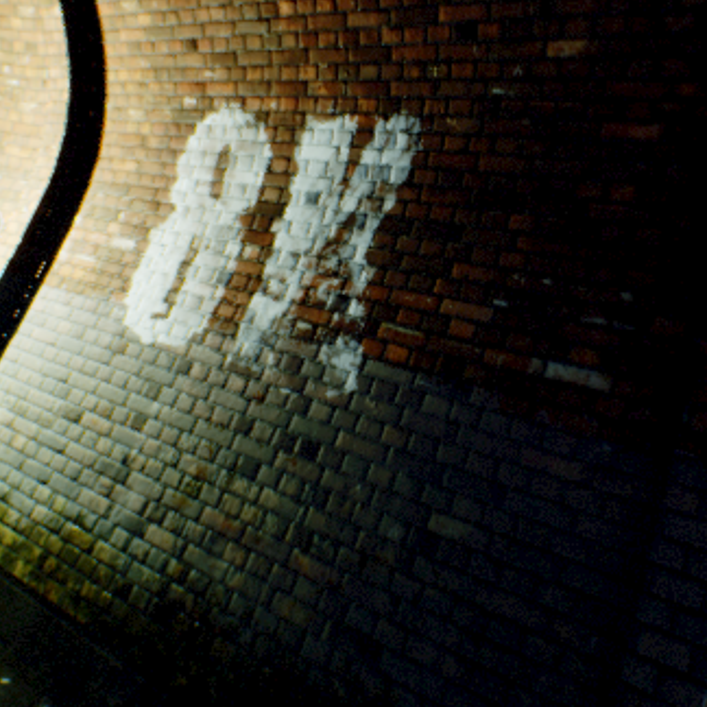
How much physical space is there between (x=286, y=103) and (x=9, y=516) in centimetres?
292

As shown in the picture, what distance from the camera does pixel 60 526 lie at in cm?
443

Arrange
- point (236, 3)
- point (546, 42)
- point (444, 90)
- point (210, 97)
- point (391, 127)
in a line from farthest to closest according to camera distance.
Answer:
point (210, 97) → point (236, 3) → point (391, 127) → point (444, 90) → point (546, 42)

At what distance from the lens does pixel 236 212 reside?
14.6 ft

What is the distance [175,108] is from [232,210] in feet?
3.37

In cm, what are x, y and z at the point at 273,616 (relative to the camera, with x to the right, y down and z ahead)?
(-31, 113, 339)

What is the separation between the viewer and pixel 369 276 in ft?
12.1

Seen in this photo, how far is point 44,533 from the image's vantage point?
4482 millimetres

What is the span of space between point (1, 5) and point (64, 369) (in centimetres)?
323

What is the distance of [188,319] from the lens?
4.43m

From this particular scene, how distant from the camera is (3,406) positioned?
5.19 meters

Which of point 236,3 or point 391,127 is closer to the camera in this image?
point 391,127

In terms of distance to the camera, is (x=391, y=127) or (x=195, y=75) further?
(x=195, y=75)

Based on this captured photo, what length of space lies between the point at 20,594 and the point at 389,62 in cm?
340

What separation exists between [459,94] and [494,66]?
0.80 ft

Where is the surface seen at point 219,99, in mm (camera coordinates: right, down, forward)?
(-849, -1679, 4633)

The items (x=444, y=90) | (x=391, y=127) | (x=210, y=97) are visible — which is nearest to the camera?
(x=444, y=90)

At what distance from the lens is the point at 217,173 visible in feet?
15.2

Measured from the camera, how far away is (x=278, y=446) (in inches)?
146

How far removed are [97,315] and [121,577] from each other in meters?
1.76

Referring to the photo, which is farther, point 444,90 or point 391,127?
point 391,127

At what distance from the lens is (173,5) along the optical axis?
470cm

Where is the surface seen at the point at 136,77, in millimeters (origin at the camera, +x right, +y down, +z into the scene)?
(-1519, -2009, 5189)
